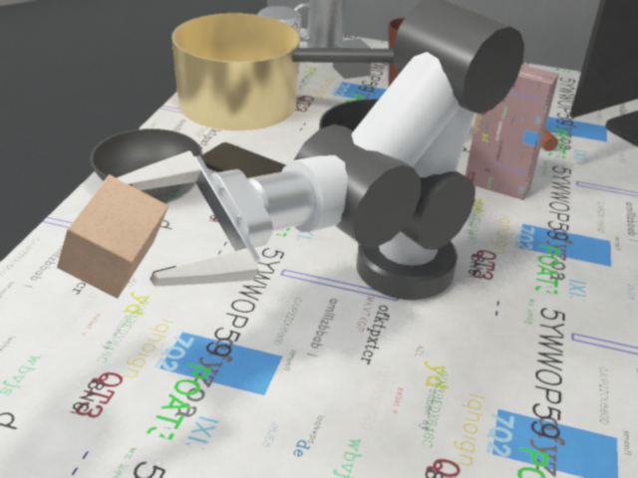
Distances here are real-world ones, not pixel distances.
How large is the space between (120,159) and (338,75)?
0.472 m

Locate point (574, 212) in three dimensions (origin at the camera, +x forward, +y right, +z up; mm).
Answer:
(1056, 352, 36)

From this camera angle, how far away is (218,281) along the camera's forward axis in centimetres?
63.9

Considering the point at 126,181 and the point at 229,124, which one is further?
the point at 229,124

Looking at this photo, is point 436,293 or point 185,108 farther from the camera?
point 185,108

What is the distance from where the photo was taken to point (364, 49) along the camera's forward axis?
3.726 feet

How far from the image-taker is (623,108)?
1329 millimetres

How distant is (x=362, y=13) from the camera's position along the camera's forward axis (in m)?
1.642

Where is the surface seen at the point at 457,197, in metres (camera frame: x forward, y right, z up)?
(0.836, 0.150, 0.045)

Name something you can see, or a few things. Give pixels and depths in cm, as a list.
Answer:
- mug (323, 22): 140.3 cm
- box (512, 135): 103.1 cm
- pot (248, 83): 115.0 cm

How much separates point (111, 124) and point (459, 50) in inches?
89.97

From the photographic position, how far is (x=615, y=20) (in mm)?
1000

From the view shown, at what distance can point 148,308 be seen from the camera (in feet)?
2.813

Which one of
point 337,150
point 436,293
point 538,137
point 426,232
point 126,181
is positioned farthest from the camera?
point 538,137

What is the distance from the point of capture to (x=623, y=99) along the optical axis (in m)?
1.107

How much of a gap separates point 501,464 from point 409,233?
0.851ft

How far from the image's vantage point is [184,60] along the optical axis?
3.797 feet

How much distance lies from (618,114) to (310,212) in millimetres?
811
